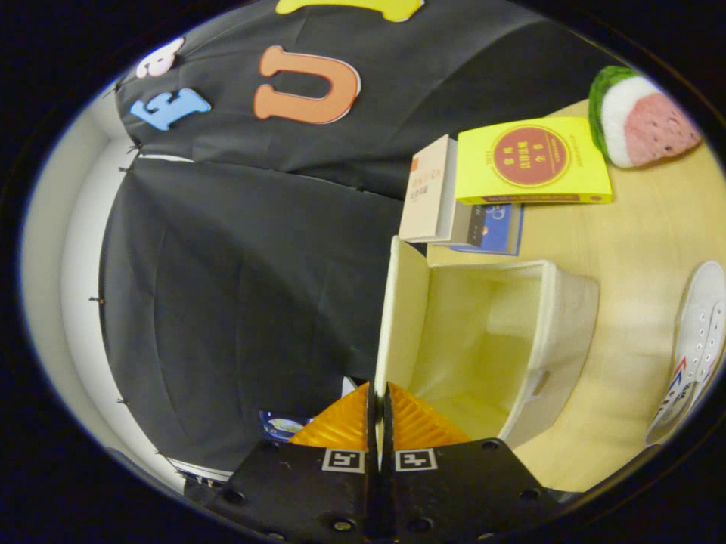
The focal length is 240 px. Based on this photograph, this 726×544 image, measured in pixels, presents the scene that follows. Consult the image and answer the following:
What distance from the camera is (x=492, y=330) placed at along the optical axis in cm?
36.8

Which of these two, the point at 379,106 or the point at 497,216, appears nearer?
the point at 497,216

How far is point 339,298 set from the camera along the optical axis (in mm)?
957

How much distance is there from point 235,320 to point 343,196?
2.342 ft

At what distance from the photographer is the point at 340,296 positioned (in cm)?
95.7

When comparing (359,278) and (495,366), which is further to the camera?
(359,278)

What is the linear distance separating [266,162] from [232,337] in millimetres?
813

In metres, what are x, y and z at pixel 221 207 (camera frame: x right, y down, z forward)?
(-0.581, -0.303, 0.842)

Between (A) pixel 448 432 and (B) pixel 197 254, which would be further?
(B) pixel 197 254

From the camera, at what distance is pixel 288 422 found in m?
0.822

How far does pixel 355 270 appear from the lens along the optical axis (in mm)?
961

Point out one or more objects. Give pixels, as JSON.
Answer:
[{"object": "storage box lid", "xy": [402, 317]}, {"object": "white shoe", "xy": [699, 332]}, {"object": "watermelon-slice plush", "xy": [643, 117]}, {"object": "smooth wooden table", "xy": [650, 227]}]

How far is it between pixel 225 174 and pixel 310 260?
577mm

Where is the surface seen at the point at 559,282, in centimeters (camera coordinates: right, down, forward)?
(15.7, 0.8, 14.9)

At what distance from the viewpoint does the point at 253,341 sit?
0.884m

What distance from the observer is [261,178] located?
2.828 ft

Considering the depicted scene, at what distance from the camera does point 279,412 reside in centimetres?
88.5

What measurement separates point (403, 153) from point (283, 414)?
1.260 m
